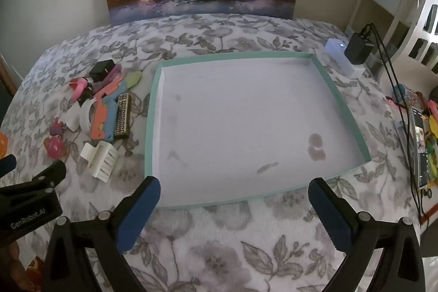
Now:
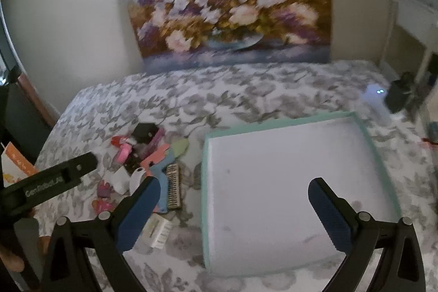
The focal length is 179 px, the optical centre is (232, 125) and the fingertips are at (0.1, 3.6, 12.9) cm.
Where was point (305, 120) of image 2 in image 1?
[261, 54]
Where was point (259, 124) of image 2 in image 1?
[214, 55]
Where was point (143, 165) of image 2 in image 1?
[95, 96]
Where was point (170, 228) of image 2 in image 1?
[115, 157]
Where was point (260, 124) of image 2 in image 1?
[215, 55]
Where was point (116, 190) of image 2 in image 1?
[69, 127]
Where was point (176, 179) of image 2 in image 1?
[125, 106]
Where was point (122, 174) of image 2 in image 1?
[75, 110]
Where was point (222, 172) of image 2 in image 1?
[172, 99]
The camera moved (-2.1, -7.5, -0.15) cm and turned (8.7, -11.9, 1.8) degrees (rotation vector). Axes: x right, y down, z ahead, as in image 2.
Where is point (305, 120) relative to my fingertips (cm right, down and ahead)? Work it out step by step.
Same point in image 1: (261, 54)
Lens distortion: too large to triangulate
Depth by eye ≈ 29.8 cm
Right of the camera ≈ 13.0 cm
Down from the camera ≈ -0.9 cm
From the fingertips = (right, down, depth) - fingertips = (13.0, -0.9, 29.8) - (0.1, 3.6, 12.9) = (12.9, -4.5, 16.9) cm
Is that point where the fingertips would close? no
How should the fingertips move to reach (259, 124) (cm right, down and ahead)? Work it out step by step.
Same point in image 1: (214, 55)
Lens distortion: too large to triangulate
Depth by eye ≈ 30.4 cm
Right of the camera = (x - centre x) × depth / focal length = (259 - 232) × 30.4 / 179 = 4.6 cm
Down from the camera = (y - centre y) × depth / focal length = (124 - 125) × 30.4 / 179 = -0.2 cm
From the fingertips = (right, down, depth) - fingertips = (4.6, -0.2, 30.4) - (0.1, 3.6, 12.9) = (4.5, -3.8, 17.5) cm
Is that point where the fingertips would close? no
